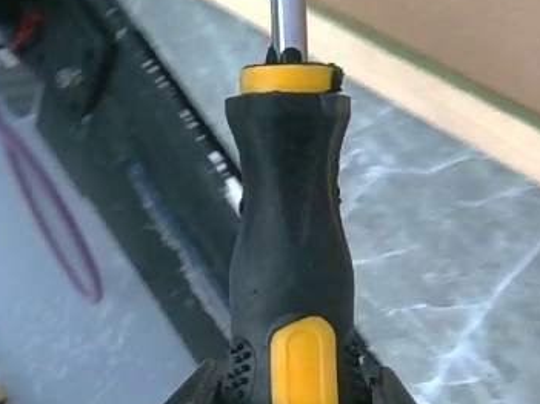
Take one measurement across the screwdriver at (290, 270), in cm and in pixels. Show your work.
Physical size ~ 2.2 cm
Endpoints: (230, 270), (353, 270)
Size in pixels = 353 - 230 = 123 px
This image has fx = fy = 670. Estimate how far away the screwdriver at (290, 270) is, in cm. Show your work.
Distance = focal length * physical size / size in pixels = 670 * 2.2 / 123 = 12.0 cm
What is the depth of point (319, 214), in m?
0.11
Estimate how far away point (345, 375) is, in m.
0.12
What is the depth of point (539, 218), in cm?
23.0
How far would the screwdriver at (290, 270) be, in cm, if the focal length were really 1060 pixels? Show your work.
Distance = focal length * physical size / size in pixels = 1060 * 2.2 / 123 = 19.0 cm
